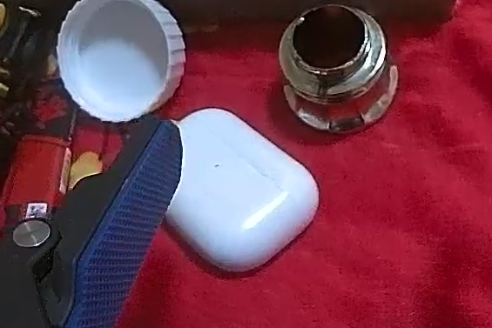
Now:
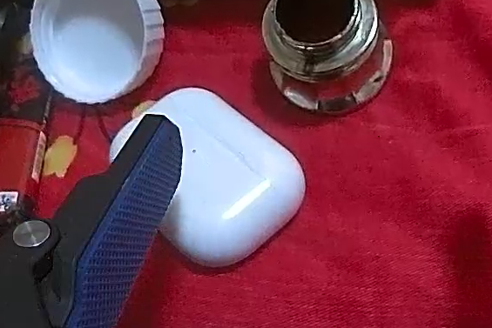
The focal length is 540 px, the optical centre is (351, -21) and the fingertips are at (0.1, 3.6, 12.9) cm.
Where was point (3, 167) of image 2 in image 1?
[31, 180]
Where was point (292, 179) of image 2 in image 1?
[306, 191]
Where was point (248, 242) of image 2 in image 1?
[266, 249]
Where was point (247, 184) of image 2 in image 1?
[266, 196]
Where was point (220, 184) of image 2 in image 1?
[241, 196]
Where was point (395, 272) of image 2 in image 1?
[404, 275]
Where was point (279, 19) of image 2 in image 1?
[295, 46]
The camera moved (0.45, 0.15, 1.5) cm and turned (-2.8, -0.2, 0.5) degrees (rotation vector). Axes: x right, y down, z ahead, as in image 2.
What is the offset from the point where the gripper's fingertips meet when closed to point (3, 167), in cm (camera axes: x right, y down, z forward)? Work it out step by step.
In image 1: (31, 180)
Lens distortion: too large to triangulate
Depth ≈ 14.4 cm
Right of the camera ≈ -11.5 cm
Down from the camera ≈ 6.2 cm
Offset = (right, down, depth) − fingertips = (-11.5, 6.2, 14.4) − (0.1, 3.6, 12.9) = (-11.6, 2.6, 1.5) cm
Between the fingers? no
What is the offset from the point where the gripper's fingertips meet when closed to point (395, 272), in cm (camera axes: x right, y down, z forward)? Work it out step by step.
In image 1: (404, 275)
Lens distortion: too large to triangulate
Depth ≈ 12.8 cm
Right of the camera ≈ 1.2 cm
Down from the camera ≈ 7.8 cm
Offset = (right, down, depth) − fingertips = (1.2, 7.8, 12.8) − (0.1, 3.6, 12.9) = (1.1, 4.2, -0.1) cm
Between the fingers? no
